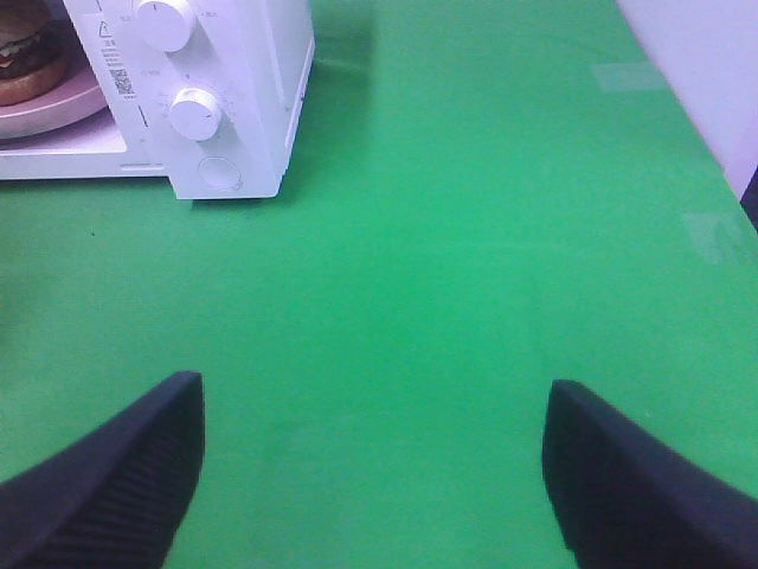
1. Going to the round flush button at (219, 172) after the burger, would the gripper head left or right?
right
2. After applying np.flipud to the image, which would appear lower, the round flush button at (219, 172) or the burger?
the burger
3. An arrow in the image starts at the round white dial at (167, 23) and ends at the burger. Ignoring vertical movement, which way does it point, right or left?
left
4. If the image were rotated a full 360 degrees, which side would the round white dial be on, right or left?
left
5. If y counts upward from the bottom of the image, does max(y of the round white dial, y of the round flush button at (219, 172)) equal the y of the round white dial?
yes
6. Which side should I shove the round flush button at (219, 172) from, left or right, so it slides out of the frame across the closer side edge?
right
